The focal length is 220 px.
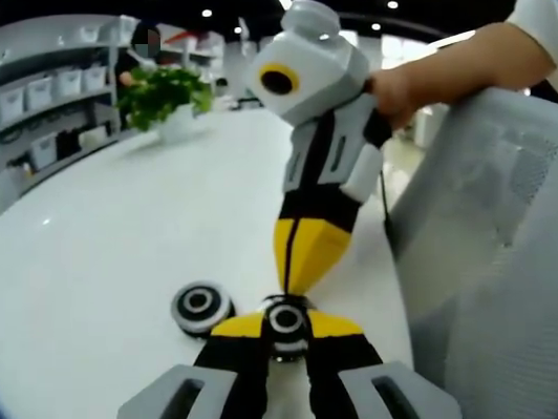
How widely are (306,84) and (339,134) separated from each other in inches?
1.53

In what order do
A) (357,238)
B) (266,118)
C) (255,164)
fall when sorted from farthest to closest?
(266,118) → (255,164) → (357,238)

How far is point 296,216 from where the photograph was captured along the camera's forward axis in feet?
0.48

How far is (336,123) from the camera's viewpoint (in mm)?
138

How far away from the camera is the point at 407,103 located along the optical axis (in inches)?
6.38

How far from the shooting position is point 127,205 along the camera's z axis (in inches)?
11.86

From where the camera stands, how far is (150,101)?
57.3 cm

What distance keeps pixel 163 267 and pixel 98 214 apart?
215 millimetres

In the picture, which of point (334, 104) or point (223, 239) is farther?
point (223, 239)

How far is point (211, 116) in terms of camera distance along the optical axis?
55.76 inches

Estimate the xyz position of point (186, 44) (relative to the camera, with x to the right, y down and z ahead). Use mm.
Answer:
(-1401, -2481, 2477)

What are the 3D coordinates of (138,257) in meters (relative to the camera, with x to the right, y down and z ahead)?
(-0.146, 0.050, 0.196)

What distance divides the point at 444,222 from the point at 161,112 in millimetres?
769

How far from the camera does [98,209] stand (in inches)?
11.60

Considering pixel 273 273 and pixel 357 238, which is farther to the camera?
pixel 357 238

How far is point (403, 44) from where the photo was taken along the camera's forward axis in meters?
3.40

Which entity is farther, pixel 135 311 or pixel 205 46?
pixel 205 46

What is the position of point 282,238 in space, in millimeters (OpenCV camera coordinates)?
(2, 19, 145)

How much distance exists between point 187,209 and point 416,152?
14.049 ft

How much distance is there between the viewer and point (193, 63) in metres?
3.04

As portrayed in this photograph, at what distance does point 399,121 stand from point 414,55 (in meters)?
5.54

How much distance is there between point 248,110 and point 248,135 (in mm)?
1041

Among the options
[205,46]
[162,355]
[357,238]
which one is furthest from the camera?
[205,46]
